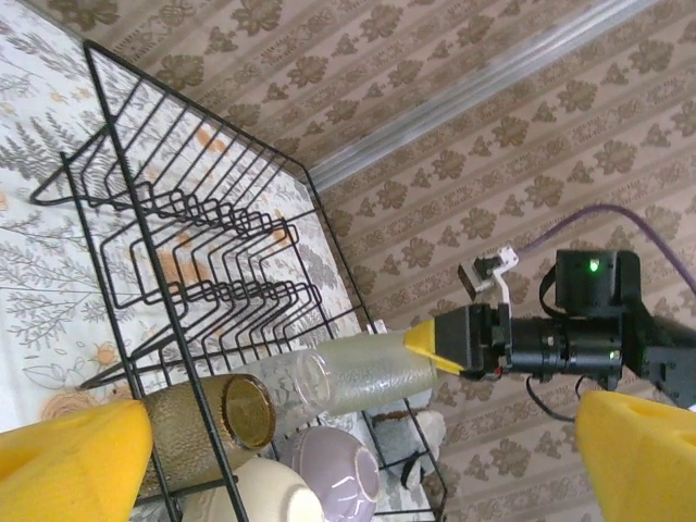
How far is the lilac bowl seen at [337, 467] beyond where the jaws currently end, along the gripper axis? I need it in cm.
19.2
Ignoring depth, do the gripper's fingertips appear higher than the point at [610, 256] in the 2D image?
no
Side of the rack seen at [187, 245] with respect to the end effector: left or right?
left
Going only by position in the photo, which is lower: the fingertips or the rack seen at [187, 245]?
the fingertips
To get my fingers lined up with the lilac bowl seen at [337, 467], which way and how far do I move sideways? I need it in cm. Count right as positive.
-1.5
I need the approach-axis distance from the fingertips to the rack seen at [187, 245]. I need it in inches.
14.0
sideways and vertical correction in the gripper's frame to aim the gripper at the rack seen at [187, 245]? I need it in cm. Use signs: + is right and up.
-18.4, -11.5
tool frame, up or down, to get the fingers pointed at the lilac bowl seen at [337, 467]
down
